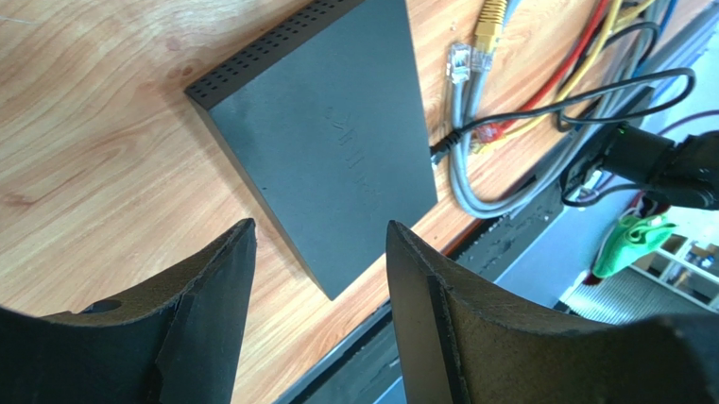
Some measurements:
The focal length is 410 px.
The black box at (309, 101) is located 5.6 centimetres from the end effector's fingertips.
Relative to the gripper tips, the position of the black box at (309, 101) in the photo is higher.
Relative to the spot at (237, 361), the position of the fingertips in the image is higher.
